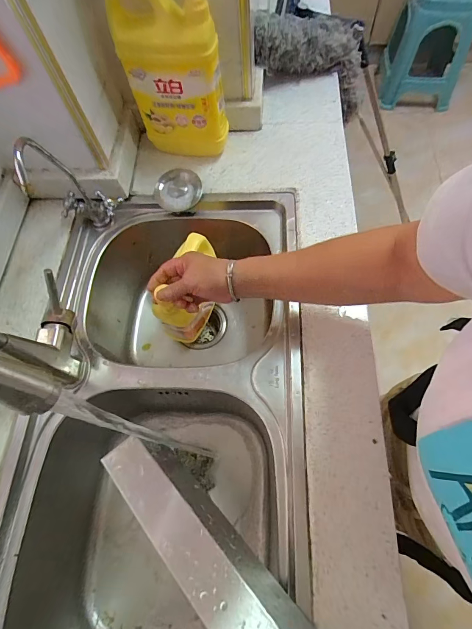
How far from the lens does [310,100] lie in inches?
27.66

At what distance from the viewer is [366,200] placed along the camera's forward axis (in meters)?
1.592

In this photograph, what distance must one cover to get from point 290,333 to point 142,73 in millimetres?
454

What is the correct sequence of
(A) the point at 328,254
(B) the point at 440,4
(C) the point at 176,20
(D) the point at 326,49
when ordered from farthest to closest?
1. (B) the point at 440,4
2. (D) the point at 326,49
3. (C) the point at 176,20
4. (A) the point at 328,254

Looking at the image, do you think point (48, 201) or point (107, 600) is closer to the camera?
point (107, 600)

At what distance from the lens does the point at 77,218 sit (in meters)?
0.613

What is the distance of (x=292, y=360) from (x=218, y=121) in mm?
426

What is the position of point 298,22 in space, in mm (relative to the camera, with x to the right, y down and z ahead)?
(129, -599, 685)

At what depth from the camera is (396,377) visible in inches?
50.20

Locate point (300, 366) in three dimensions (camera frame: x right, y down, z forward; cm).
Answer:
(9.1, 7.3, 46.4)

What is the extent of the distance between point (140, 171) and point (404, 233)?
51.6cm

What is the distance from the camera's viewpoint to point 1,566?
16.95 inches

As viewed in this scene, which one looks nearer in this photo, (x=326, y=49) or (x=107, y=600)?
(x=107, y=600)

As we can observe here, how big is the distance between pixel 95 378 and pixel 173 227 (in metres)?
0.307

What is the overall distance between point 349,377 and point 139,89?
0.551 m

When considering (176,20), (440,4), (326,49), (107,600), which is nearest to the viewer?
(176,20)

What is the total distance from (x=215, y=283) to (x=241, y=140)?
1.288 feet

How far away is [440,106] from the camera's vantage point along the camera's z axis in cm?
210.0

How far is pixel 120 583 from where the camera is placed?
55.8 centimetres

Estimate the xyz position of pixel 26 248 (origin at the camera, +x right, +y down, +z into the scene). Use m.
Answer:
(-0.359, -0.113, 0.596)

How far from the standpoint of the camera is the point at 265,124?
2.215 feet

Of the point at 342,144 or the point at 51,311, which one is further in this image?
the point at 342,144

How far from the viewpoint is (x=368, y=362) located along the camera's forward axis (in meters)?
0.452
